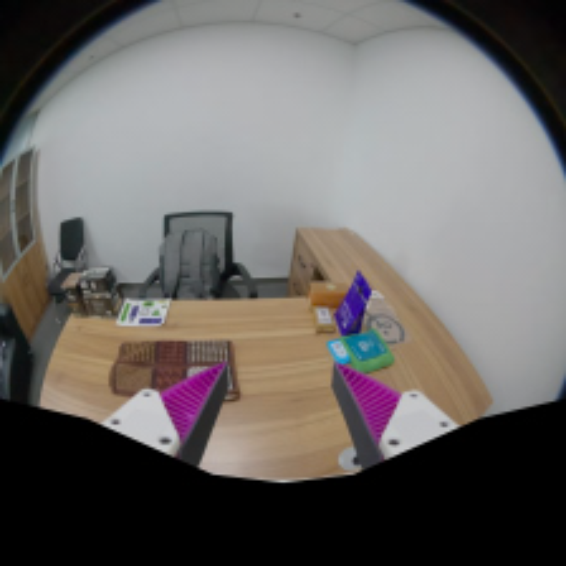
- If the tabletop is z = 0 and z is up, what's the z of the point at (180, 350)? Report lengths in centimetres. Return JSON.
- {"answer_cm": 1.9}
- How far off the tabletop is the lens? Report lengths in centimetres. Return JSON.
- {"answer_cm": 51.0}
